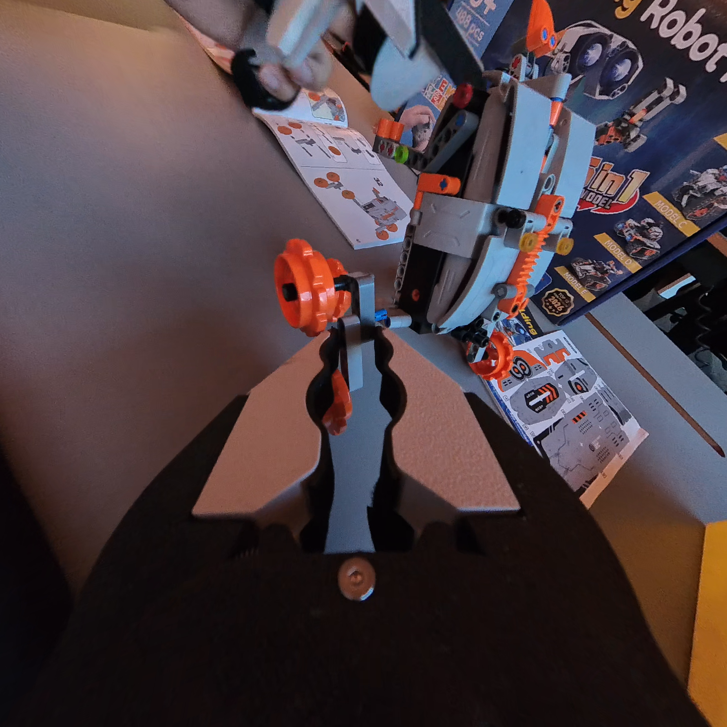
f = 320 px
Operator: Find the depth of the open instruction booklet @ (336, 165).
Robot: Around 321 millimeters.
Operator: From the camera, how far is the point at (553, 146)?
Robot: Around 141 millimeters.
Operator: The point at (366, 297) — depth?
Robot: Around 137 millimeters.
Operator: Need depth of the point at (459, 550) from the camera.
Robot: Around 65 millimeters.
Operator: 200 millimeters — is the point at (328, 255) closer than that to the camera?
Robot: No.
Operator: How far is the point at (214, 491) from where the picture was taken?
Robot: Around 68 millimeters.
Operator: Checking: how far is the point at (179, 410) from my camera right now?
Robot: Around 152 millimeters.
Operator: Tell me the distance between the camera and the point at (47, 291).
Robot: Around 153 millimeters.
